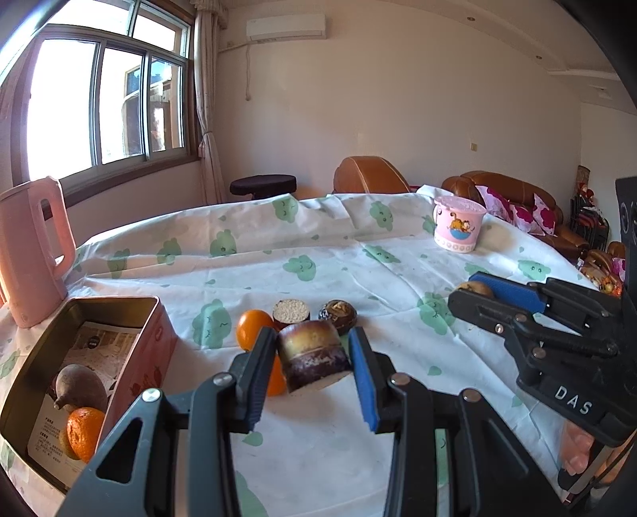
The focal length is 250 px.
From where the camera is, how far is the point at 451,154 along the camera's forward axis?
2127 mm

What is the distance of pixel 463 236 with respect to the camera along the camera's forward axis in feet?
1.187

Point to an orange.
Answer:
[84,432]

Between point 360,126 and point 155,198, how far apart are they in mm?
1964

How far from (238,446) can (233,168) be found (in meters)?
2.584

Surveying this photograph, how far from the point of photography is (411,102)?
1892mm

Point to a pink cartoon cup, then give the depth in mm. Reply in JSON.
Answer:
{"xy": [458, 225], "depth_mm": 357}

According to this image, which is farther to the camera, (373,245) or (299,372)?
(373,245)

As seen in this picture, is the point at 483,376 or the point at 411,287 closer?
the point at 483,376

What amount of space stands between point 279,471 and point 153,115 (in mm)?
2138

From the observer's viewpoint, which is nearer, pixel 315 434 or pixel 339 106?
pixel 315 434

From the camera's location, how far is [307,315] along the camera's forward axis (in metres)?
0.208

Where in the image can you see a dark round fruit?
[81, 384]

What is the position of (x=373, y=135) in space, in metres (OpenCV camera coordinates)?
(0.620, -1.384, 2.116)

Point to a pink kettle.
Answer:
[33, 250]

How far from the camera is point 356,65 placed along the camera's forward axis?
173.4cm

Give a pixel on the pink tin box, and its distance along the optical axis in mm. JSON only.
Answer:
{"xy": [131, 302], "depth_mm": 192}

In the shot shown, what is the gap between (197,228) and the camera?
365mm

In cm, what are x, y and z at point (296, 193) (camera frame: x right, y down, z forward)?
(-16.2, -81.5, 243.2)

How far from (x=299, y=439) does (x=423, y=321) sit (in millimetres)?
164

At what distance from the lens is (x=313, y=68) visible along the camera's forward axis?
1.778 meters

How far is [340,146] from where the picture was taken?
7.194 feet

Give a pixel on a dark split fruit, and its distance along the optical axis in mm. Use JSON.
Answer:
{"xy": [339, 313], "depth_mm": 220}
